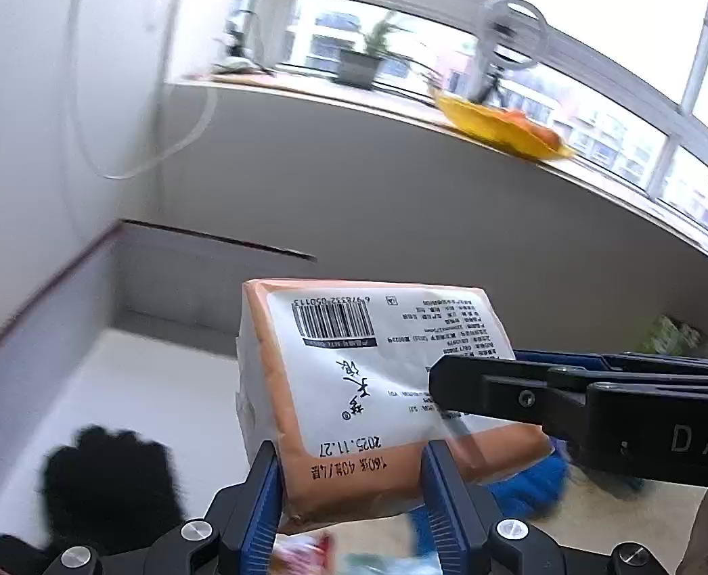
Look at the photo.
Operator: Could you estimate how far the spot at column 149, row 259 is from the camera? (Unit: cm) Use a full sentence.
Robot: The depth of the spot at column 149, row 259 is 34.7cm.
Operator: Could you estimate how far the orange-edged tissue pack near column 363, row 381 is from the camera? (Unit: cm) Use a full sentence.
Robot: The depth of the orange-edged tissue pack near column 363, row 381 is 12.8cm.
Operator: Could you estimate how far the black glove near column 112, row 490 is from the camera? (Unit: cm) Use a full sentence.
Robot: The depth of the black glove near column 112, row 490 is 20.4cm.
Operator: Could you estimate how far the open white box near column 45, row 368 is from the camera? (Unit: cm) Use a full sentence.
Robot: The depth of the open white box near column 45, row 368 is 24.2cm.
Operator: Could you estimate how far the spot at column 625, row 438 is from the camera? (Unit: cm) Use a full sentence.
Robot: The depth of the spot at column 625, row 438 is 6.5cm.
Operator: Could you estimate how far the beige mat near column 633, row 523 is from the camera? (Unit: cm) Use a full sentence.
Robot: The depth of the beige mat near column 633, row 523 is 28.4cm.
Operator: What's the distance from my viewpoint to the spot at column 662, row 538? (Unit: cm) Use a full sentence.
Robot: The distance from the camera to the spot at column 662, row 538 comes out to 27.0cm.
